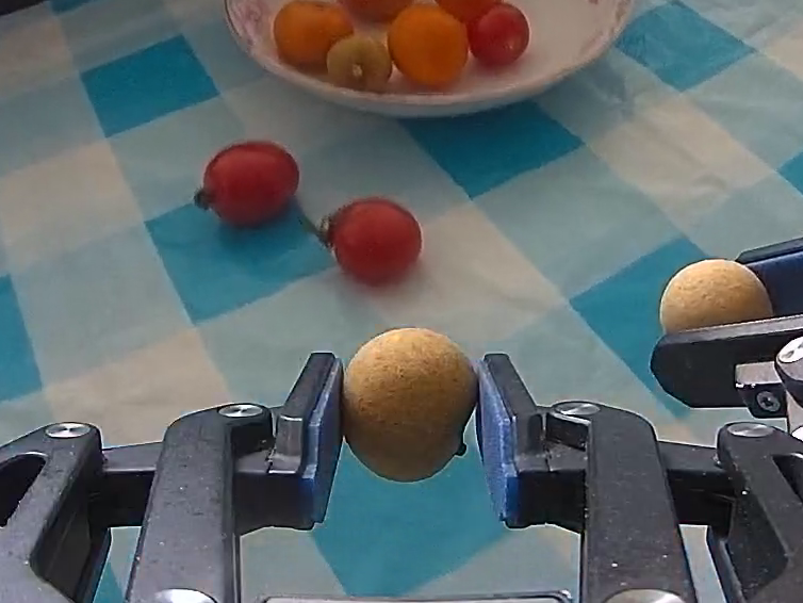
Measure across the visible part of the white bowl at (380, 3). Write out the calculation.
Real span: about 17.9 cm
Edge pixels: (224, 3), (629, 3)
Apparent span = 629 - 224 = 405 px
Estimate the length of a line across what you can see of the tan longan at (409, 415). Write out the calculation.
Real span: about 2.9 cm
Edge pixels: (409, 327), (409, 482)
Apparent span = 482 - 327 = 155 px
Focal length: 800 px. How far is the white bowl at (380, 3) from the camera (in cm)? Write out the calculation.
Distance from the camera = focal length * real span / apparent span = 800 * 17.9 / 405 = 35.4 cm
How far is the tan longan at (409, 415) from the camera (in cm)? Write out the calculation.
Distance from the camera = focal length * real span / apparent span = 800 * 2.9 / 155 = 15.0 cm
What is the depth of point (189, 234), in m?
0.289
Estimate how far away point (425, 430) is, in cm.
14.0
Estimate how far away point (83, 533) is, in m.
0.080
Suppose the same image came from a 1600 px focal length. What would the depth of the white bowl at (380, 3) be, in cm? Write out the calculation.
Distance from the camera = focal length * real span / apparent span = 1600 * 17.9 / 405 = 70.7 cm
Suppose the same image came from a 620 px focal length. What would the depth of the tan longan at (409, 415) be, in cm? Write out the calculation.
Distance from the camera = focal length * real span / apparent span = 620 * 2.9 / 155 = 11.6 cm
